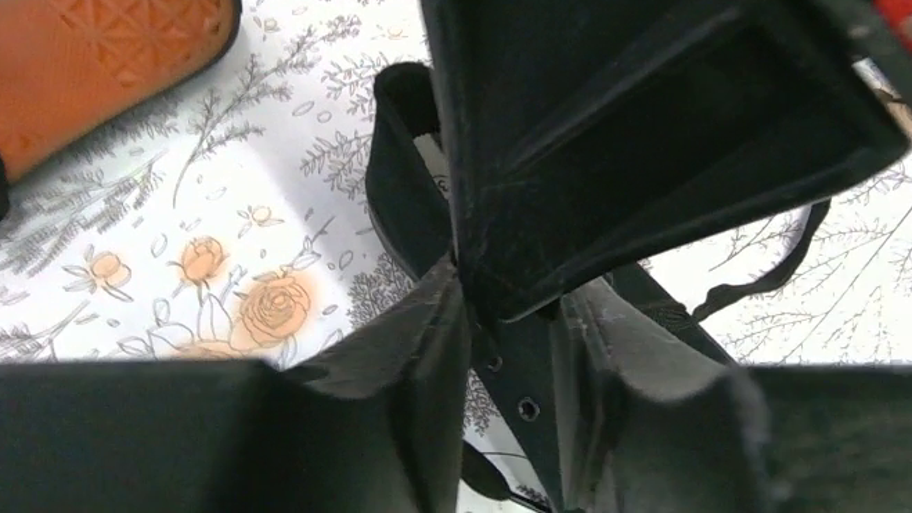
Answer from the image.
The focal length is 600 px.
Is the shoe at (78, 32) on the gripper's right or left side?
With the gripper as reference, the shoe at (78, 32) sits to the left.

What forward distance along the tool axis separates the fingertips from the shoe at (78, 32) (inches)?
Ignoring sideways offset, the shoe at (78, 32) is ahead of the fingertips along the approach axis by 4.6 inches.

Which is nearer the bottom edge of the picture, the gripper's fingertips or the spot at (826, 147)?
The gripper's fingertips are nearer the bottom of the picture than the spot at (826, 147).

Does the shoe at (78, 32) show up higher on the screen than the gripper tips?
Yes.

